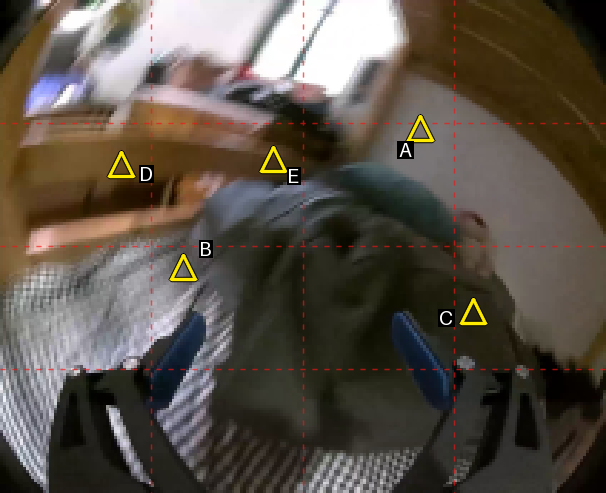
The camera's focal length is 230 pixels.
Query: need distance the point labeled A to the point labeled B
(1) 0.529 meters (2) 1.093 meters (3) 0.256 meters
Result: (2) 1.093 meters
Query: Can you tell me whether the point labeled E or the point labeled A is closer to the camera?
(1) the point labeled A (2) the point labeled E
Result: (2) the point labeled E
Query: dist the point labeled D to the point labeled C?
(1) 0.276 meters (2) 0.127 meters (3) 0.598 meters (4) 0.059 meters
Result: (3) 0.598 meters
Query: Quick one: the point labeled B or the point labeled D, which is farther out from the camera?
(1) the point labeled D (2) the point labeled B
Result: (2) the point labeled B
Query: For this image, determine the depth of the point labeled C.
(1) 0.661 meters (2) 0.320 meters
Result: (2) 0.320 meters
